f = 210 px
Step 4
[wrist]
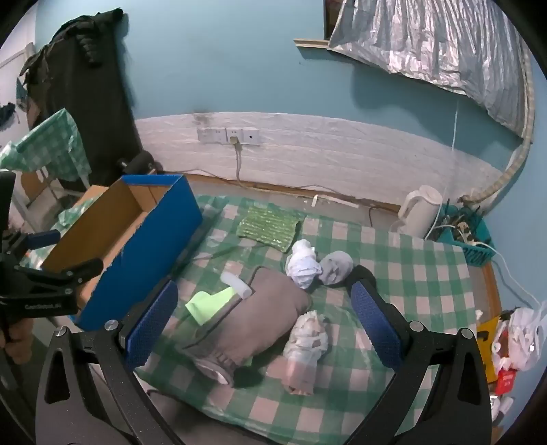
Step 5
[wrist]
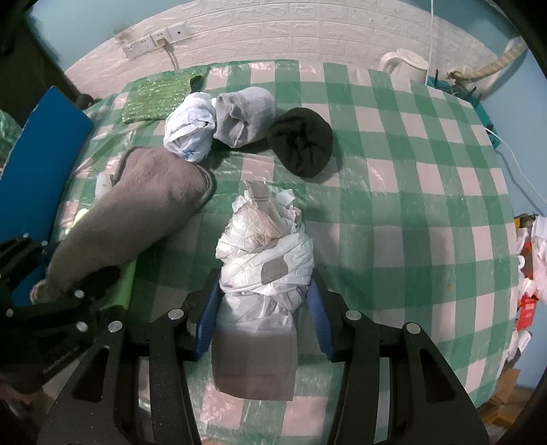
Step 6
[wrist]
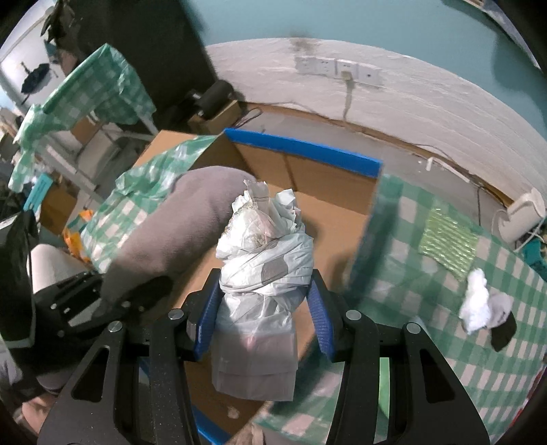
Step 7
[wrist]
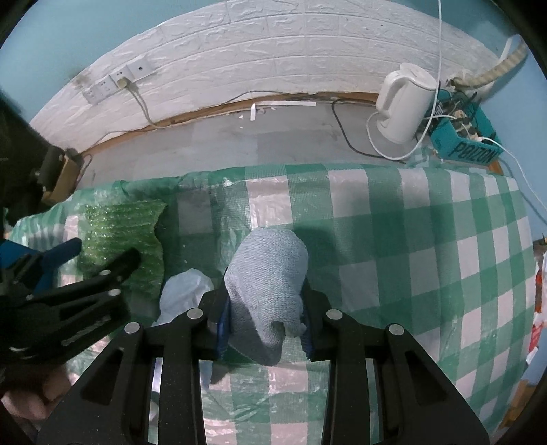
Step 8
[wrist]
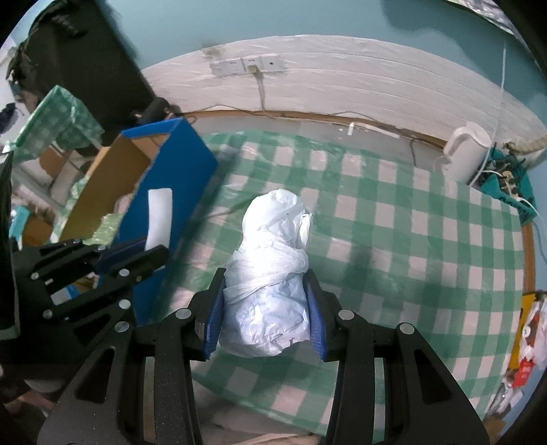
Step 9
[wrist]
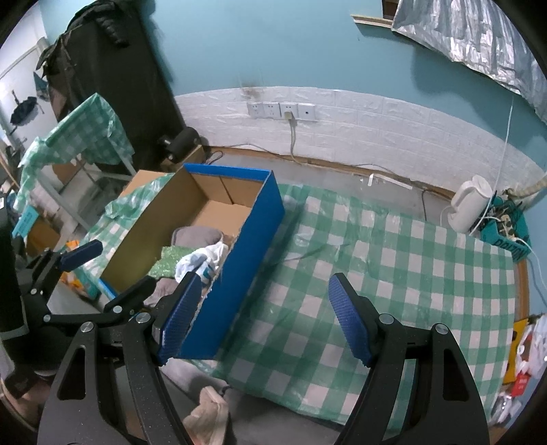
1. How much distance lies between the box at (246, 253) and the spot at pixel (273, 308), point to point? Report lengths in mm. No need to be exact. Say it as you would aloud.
One hundred two millimetres.
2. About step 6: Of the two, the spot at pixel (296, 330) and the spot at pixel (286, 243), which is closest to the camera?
The spot at pixel (286, 243).
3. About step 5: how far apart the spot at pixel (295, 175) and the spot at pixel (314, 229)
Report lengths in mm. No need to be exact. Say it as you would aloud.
Fifty-two millimetres.
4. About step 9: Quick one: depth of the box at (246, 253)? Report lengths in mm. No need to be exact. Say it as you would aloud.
Three hundred one millimetres.
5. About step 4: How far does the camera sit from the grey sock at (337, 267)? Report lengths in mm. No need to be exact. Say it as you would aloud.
Three hundred three millimetres.
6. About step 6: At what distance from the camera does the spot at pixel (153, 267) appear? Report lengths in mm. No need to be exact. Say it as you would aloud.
One hundred forty-five millimetres.
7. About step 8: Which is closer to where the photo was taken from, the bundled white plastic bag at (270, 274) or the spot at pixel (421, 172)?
The bundled white plastic bag at (270, 274).
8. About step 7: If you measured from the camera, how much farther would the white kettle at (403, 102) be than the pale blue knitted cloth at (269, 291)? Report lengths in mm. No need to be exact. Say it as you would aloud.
Three hundred thirty-eight millimetres.
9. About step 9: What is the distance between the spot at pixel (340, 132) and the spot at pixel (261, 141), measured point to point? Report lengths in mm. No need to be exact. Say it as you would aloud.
Four hundred thirty-five millimetres.
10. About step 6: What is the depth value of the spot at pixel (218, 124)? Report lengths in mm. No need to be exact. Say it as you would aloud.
Nine hundred fifty-nine millimetres.
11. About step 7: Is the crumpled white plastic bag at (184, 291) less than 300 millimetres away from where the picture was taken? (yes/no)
Yes.
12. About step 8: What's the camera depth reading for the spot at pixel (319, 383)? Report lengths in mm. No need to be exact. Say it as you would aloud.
One hundred eighty-nine millimetres.
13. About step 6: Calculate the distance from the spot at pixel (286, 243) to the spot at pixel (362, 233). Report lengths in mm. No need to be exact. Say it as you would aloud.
Two hundred one millimetres.
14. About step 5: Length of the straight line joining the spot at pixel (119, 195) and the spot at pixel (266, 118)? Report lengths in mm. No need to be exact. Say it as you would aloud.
One hundred thirty-nine millimetres.
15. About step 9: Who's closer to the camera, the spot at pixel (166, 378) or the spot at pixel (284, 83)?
The spot at pixel (166, 378).
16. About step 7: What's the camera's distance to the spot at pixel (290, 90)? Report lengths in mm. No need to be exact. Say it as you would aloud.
Six hundred twenty-six millimetres.
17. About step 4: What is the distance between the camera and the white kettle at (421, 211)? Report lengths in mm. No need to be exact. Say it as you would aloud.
Six hundred eighty millimetres.
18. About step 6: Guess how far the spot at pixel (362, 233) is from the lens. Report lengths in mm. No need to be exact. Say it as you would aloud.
Two hundred sixty-three millimetres.
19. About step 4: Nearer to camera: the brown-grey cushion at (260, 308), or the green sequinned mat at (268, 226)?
The brown-grey cushion.
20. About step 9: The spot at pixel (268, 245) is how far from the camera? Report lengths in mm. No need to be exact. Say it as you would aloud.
Three hundred seventy-eight millimetres.
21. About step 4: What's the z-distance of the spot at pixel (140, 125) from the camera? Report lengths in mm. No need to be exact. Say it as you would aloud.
One thousand fifty-two millimetres.
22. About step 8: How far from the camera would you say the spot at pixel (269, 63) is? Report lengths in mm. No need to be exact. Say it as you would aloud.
Six hundred seventy-seven millimetres.
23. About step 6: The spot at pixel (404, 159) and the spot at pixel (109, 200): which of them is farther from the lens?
The spot at pixel (404, 159).
